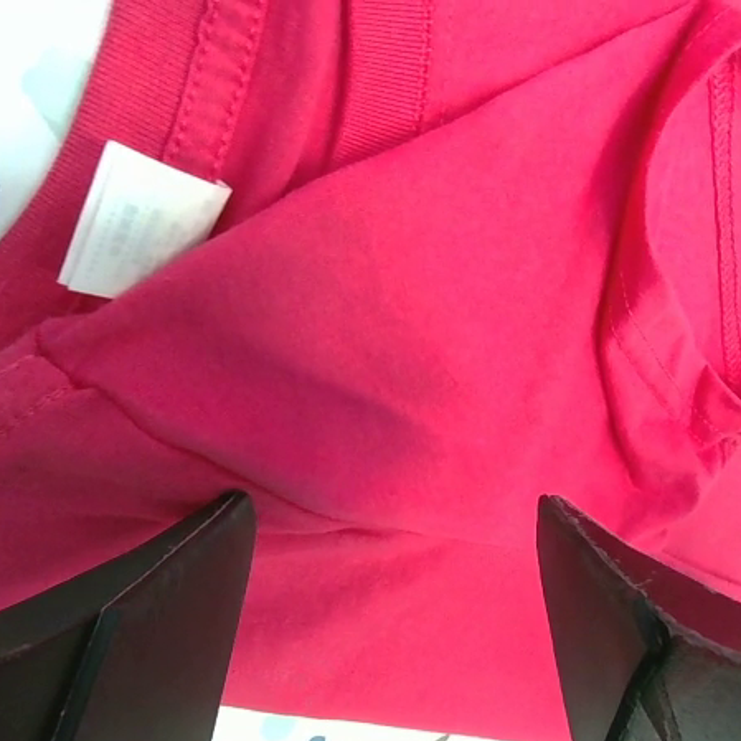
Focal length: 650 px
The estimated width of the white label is 0.7in.
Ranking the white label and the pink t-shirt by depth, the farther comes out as the pink t-shirt.
